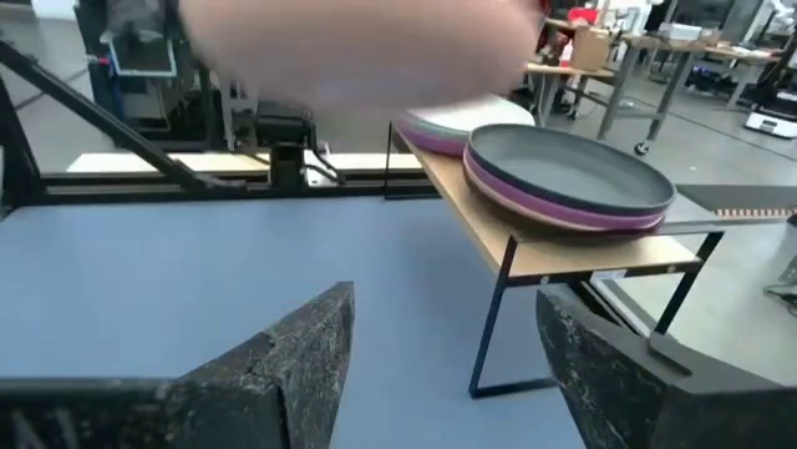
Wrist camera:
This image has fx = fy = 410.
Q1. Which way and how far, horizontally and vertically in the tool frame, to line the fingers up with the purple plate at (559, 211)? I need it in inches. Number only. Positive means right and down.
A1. (4.4, 1.7)

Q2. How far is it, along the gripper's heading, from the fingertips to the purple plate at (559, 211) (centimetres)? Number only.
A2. 20.1

